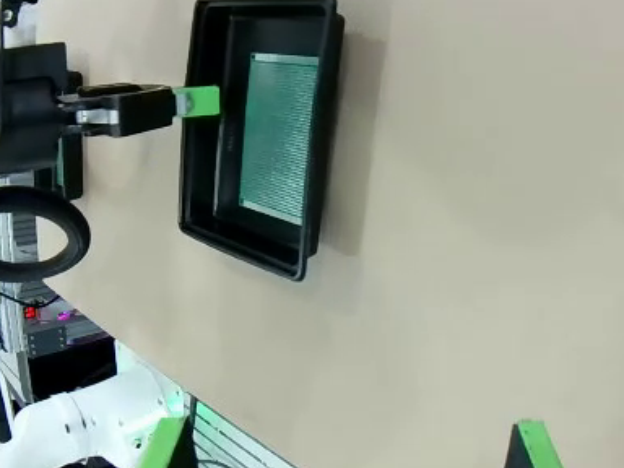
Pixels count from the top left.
- point (x=460, y=387) camera depth: 34.6cm
- estimated depth of point (x=233, y=324): 51.5cm
- point (x=439, y=116) camera depth: 33.6cm
- distance camera to point (x=10, y=129): 34.4cm
- point (x=88, y=106) z-depth: 36.8cm
- sensor-to-point (x=311, y=377) distance: 44.7cm
- viewer distance to point (x=122, y=10): 60.7cm
- point (x=439, y=116) to point (x=10, y=129) dist: 27.4cm
